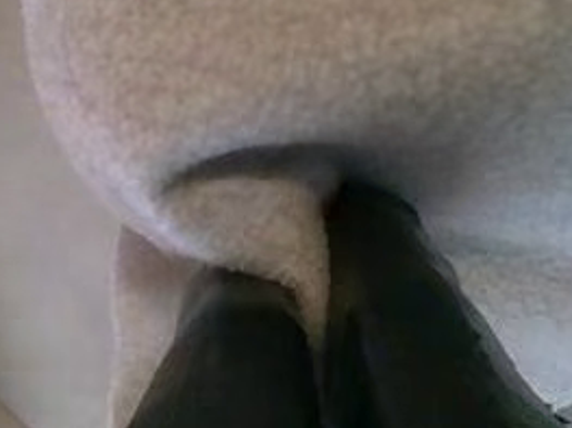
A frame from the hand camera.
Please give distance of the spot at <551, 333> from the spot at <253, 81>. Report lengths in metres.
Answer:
The distance is about 0.060 m.
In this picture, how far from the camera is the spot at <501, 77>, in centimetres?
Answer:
7.3 cm or so.
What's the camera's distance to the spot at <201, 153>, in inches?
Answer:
Close to 2.8 in.
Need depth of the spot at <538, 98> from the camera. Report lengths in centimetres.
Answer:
It's roughly 7.6 cm from the lens.
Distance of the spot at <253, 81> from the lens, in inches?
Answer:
That's 2.8 in.
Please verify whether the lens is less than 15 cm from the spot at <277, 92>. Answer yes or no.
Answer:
Yes.
